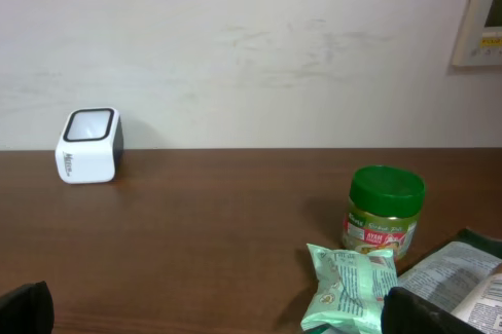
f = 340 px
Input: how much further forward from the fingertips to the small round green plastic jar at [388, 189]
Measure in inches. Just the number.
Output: 8.4
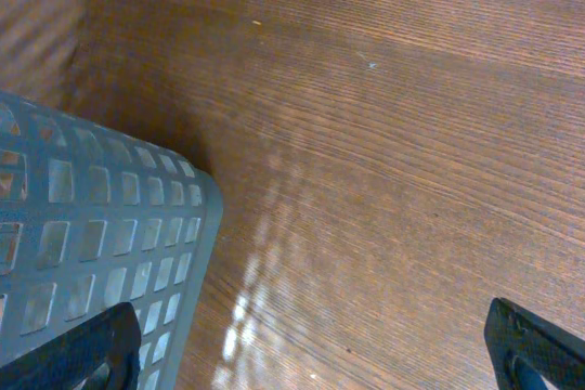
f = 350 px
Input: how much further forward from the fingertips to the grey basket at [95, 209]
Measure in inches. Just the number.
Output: 4.1
